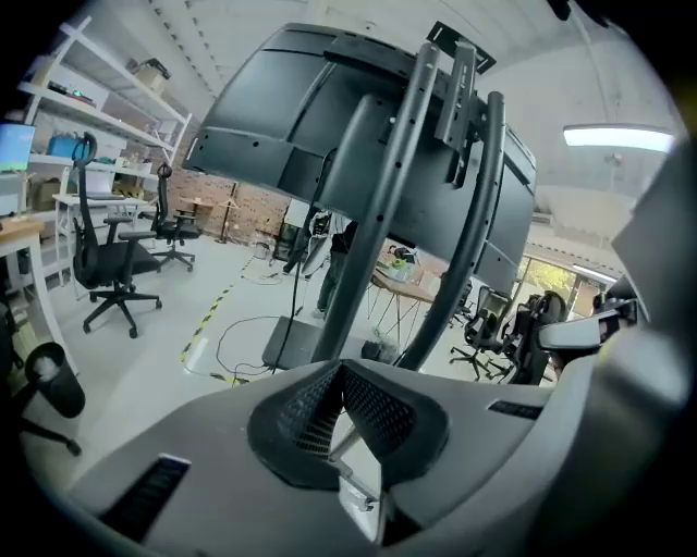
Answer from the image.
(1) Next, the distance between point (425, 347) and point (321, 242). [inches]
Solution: Looks like 52.7 inches.
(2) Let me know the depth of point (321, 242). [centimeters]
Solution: Roughly 151.4 centimeters from the viewpoint.
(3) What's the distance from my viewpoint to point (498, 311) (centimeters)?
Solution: Somewhere near 147.3 centimeters.
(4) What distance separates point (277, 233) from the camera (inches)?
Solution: Somewhere near 130.0 inches.
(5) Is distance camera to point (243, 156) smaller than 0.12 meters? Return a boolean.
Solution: false
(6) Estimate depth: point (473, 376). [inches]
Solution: I'd say 63.8 inches.
